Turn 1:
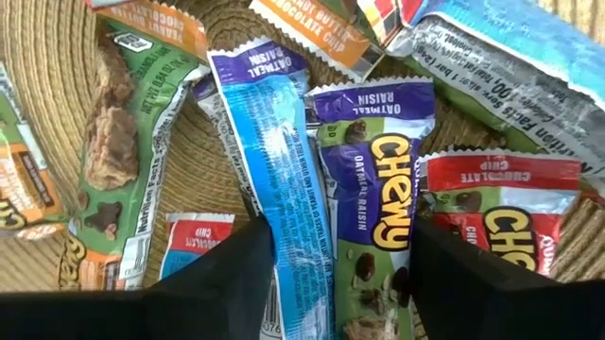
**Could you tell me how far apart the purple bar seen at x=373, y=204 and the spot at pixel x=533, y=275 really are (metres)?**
0.041 m

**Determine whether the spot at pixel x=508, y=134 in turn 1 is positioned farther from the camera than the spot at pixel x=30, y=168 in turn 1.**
no

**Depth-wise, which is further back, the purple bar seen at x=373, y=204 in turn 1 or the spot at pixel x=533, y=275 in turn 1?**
the purple bar seen at x=373, y=204 in turn 1

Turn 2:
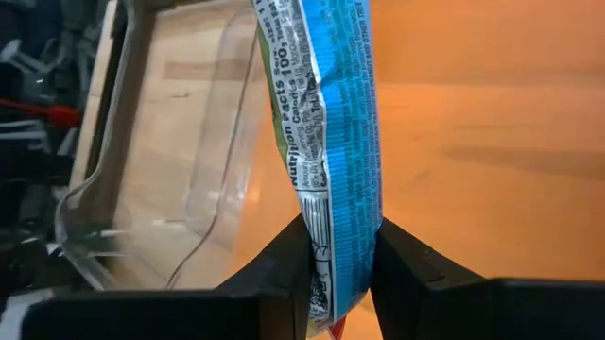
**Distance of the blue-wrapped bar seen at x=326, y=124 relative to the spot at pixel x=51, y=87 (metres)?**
3.372 m

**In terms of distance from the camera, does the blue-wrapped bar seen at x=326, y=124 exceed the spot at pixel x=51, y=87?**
no

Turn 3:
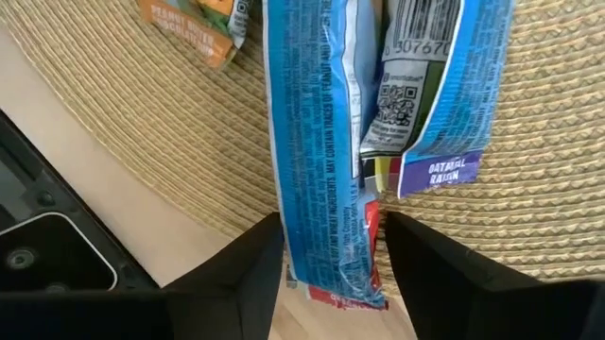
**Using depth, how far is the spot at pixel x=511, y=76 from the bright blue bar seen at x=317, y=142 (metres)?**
0.063 m

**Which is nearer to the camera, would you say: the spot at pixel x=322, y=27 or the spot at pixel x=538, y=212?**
the spot at pixel x=322, y=27

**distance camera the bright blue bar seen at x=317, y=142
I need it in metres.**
0.081 m

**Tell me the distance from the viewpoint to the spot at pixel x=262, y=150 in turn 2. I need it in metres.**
0.273 m

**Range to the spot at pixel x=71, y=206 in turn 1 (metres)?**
0.133 m

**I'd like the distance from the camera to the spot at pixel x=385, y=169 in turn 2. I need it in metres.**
0.204 m

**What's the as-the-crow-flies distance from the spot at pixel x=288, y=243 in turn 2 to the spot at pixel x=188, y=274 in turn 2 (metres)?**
0.279 m

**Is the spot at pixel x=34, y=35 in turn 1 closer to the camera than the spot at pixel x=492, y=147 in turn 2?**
yes

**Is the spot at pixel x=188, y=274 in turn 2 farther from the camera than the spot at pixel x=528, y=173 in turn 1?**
yes

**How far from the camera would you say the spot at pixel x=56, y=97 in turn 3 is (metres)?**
0.134 m

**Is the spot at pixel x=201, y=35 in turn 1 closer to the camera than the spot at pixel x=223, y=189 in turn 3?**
yes

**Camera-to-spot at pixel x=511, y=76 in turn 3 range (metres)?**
0.091 m

